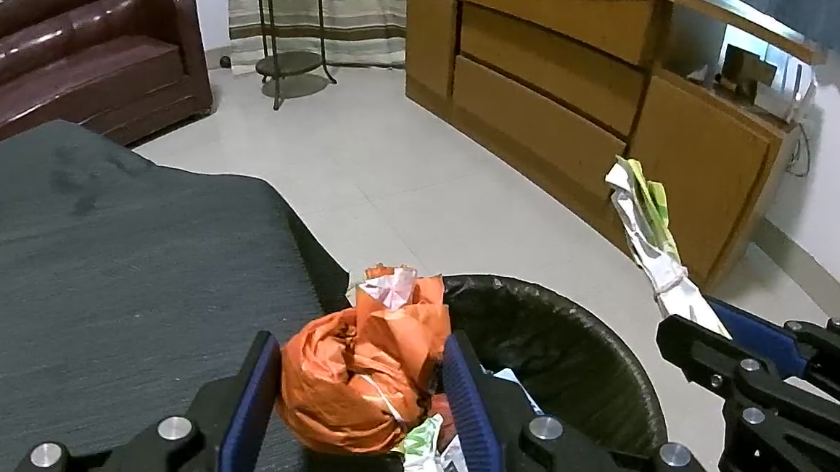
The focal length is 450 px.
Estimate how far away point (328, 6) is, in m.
1.765
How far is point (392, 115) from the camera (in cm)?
161.1
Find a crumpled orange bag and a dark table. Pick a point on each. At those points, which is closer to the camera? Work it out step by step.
Crumpled orange bag: at (357, 382), depth ~ 10.2 cm
Dark table: at (1, 331), depth ~ 16.8 cm
Compare the depths: 10.2 < 16.8
Answer: crumpled orange bag
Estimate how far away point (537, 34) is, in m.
1.013
